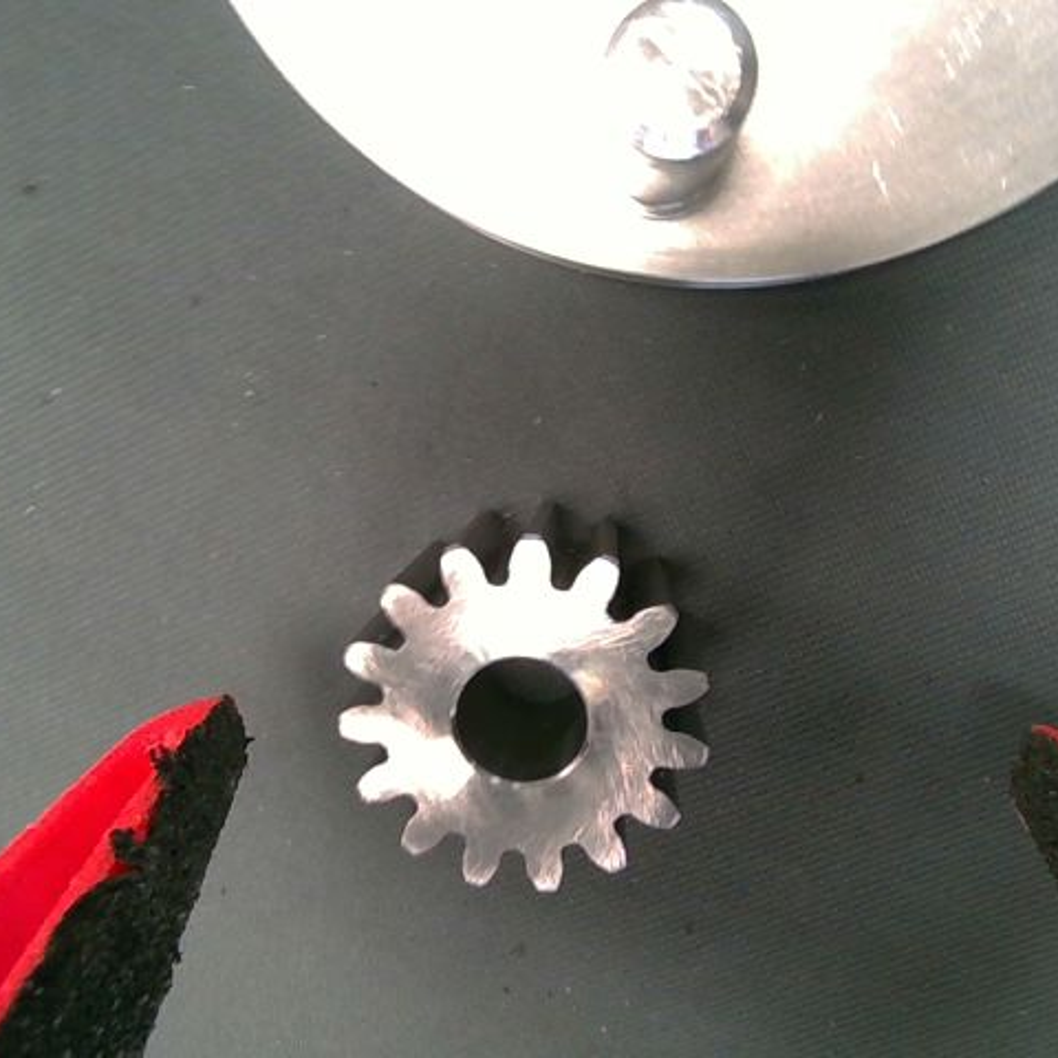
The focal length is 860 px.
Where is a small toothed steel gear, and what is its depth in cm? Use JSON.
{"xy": [530, 618], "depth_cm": 9.3}
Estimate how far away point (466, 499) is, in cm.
11.5
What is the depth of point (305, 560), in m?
0.118
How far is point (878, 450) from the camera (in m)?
0.110
